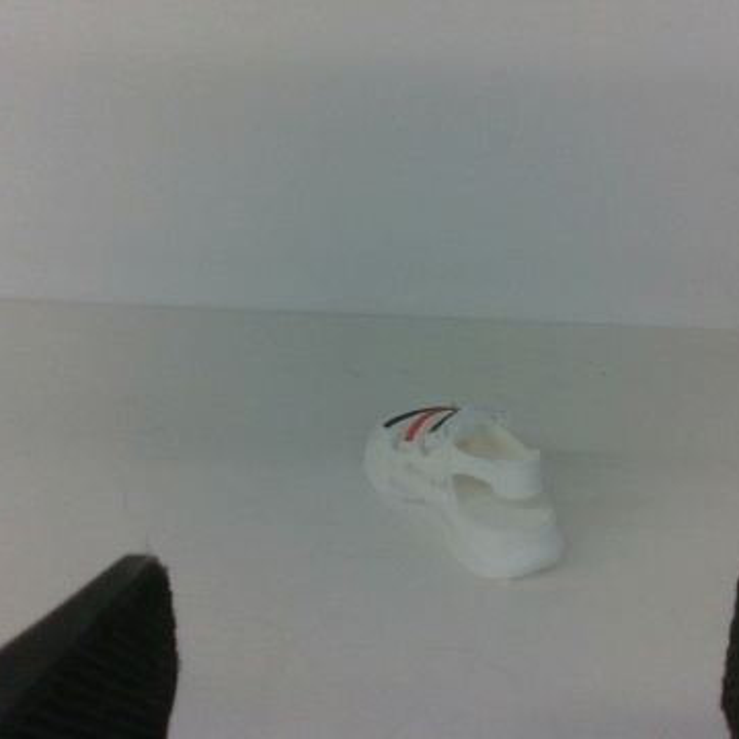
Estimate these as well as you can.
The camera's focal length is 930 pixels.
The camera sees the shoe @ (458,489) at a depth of 411 millimeters.
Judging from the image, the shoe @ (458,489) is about 102 millimeters long.
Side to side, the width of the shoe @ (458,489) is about 56 millimeters.
